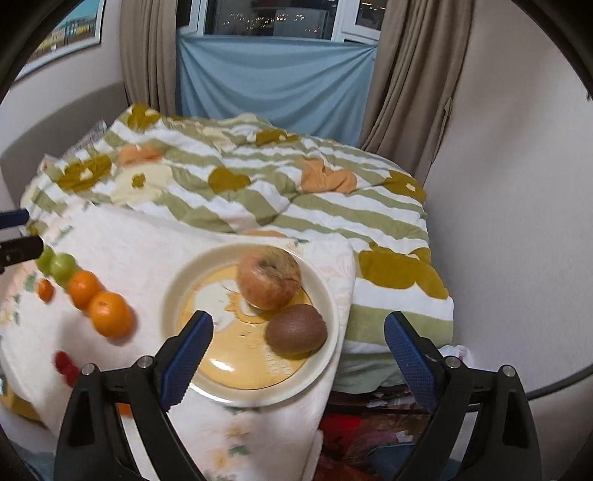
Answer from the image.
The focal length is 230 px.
<question>What's the camera depth reading for the cream plate @ 185,274? [inches] A rough figure will do. Format: JSON</question>
<answer>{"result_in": 10}</answer>
<question>Okay, the spot @ 269,283 versus the spot at 211,90: which one's closer to the camera? Format: JSON</question>
<answer>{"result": "spot @ 269,283"}</answer>
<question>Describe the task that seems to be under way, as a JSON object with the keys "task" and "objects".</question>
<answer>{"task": "picking up or sorting fruit-like items with a plate", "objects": ["plate", "round fruit-like items"]}</answer>
<question>Next: the spot at 231,329 or the spot at 245,199, which is closer to the camera? Format: JSON</question>
<answer>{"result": "spot at 231,329"}</answer>
<question>Is it the case that the spot at 178,182 lies farther from the camera than the spot at 117,360? Format: JSON</question>
<answer>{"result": true}</answer>
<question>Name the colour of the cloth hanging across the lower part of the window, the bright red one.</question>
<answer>The cloth hanging across the lower part of the window is blue, not red.</answer>
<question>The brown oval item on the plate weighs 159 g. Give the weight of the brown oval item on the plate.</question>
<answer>The brown oval item on the plate weighs 159 g.</answer>
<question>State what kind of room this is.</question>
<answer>A bedroom</answer>
